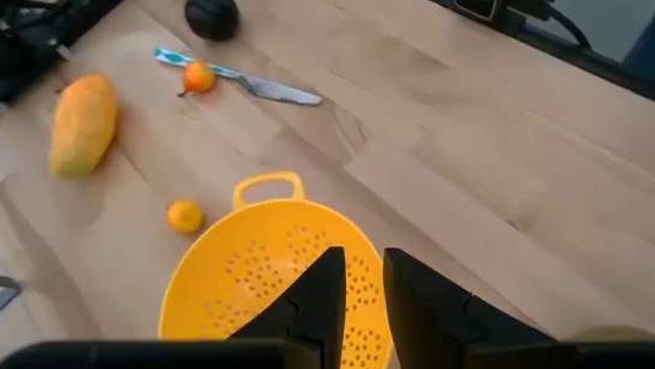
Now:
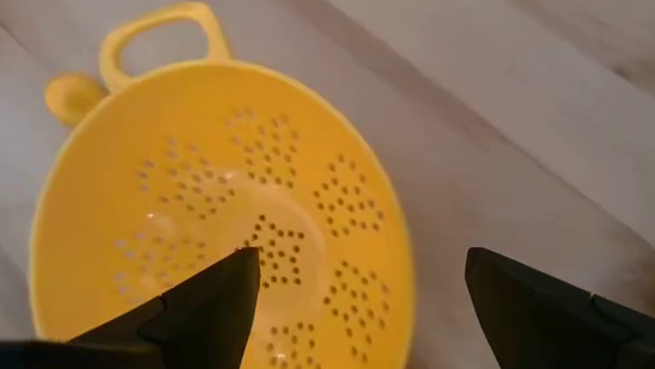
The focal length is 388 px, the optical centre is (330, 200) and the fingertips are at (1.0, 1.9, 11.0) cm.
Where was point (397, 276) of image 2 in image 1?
[384, 329]
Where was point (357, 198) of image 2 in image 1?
[362, 284]
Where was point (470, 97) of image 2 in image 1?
[430, 232]
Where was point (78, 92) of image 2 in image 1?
[187, 211]
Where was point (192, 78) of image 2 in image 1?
[280, 207]
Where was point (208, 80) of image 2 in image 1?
[288, 209]
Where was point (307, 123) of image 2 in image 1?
[337, 238]
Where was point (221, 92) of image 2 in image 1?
[293, 216]
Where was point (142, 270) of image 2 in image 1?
[216, 325]
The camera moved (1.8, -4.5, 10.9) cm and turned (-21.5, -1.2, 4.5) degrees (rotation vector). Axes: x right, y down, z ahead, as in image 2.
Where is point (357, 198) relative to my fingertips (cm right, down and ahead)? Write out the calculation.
Match in image 1: (362, 284)
Lens distortion: small
With the camera's turn undone = (362, 284) rotated by (21.5, 1.2, -4.5) degrees = (371, 134)
Shift in y = 134 - 198 = -64 px
Pixels from centre = 134 - 200 = -66 px
Depth = (focal length · move down - pixels from centre · move ahead) / shift = (388 · (-4.5) - (-66) · 10.9) / (-64) = (-1746 - (-719.4)) / (-64) = -1026.6 / (-64) = 16.0 cm
Right of the camera = (x - centre x) · depth / focal length = (357 - 330) · 16.0 / 388 = 1.1 cm
Down from the camera = (y - centre y) · depth / focal length = (198 - 200) · 16.0 / 388 = -0.1 cm
From the fingertips = (right, down, depth) - fingertips = (1.1, -0.1, 16.0) - (1.0, 1.9, 11.0) = (0.1, -2.0, 5.0) cm
Between the fingers? no
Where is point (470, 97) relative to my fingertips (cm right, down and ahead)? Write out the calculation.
Match in image 1: (430, 232)
Lens distortion: small
With the camera's turn undone = (430, 232) rotated by (21.5, 1.2, -4.5) degrees = (440, 74)
Shift in x = 440 - 470 = -30 px
Pixels from centre = 440 - 330 = 110 px
Depth = (focal length · move right - pixels from centre · move ahead) / shift = (388 · 1.8 - 110 · 10.9) / (-30) = (698.4 - 1199) / (-30) = -500.6 / (-30) = 16.7 cm
Right of the camera = (x - centre x) · depth / focal length = (470 - 330) · 16.7 / 388 = 6.0 cm
Down from the camera = (y - centre y) · depth / focal length = (97 - 200) · 16.7 / 388 = -4.4 cm
From the fingertips = (right, down, depth) - fingertips = (6.0, -4.4, 16.7) - (1.0, 1.9, 11.0) = (5.0, -6.3, 5.7) cm
Between the fingers? no
